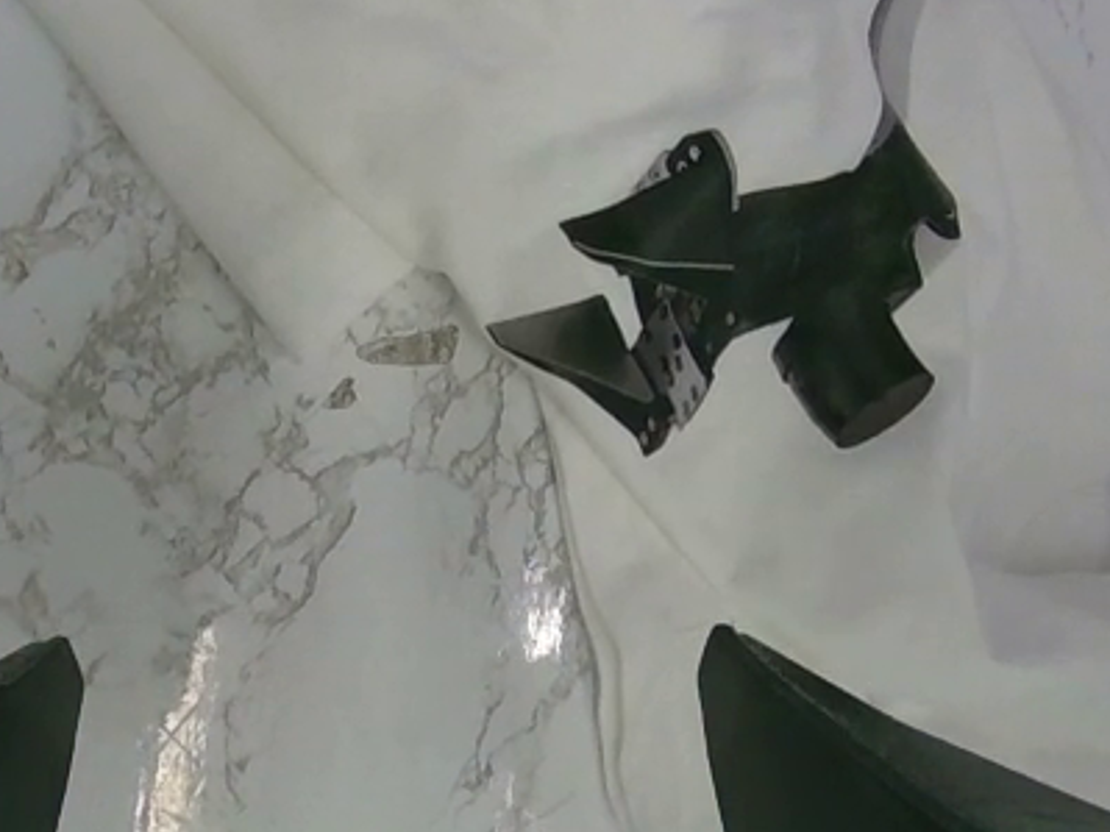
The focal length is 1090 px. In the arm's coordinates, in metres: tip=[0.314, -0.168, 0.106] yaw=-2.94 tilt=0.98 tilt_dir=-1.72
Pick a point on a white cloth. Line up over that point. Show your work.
White cloth: pixel (376, 68)
Going straight down, the gripper lands at: (189, 624)
Gap right in the picture ≈ 0.041 m
Gap up in the picture ≈ 0.125 m
Picture right, in the arm's axes = (cos(yaw), sin(yaw)) = (cos(-2.94), sin(-2.94)) = (-0.980, -0.200)
Picture up, in the arm's axes = (-sin(yaw), cos(yaw)) = (0.200, -0.980)
Move = gap right · picture right + gap up · picture up = 0.041 · (-0.980, -0.200) + 0.125 · (0.200, -0.980) = (-0.015, -0.131) m
Goal = tip + move = (0.314, -0.168) + (-0.015, -0.131) = (0.299, -0.299) m
Length of the move = √((-0.015)² + (-0.131)²) = 0.132 m
Already lined up (within 0.02 m)? 0.132 ≥ 0.02, so no
